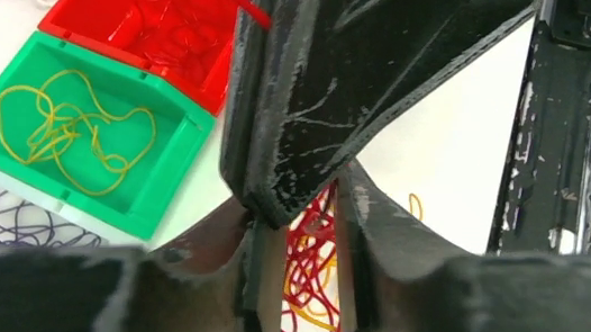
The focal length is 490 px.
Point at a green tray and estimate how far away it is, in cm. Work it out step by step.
Location: (188, 119)
Opposite edges: (50, 194), (116, 62)
Apparent span = sqrt((116 - 50)^2 + (194 - 62)^2) = 148 px
True span ≈ 11.9 cm
Distance = focal length * true span / apparent span = 490 * 11.9 / 148 = 39.4 cm
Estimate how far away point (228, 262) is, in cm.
6.8
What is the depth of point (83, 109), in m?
0.473
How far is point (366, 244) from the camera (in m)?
0.076
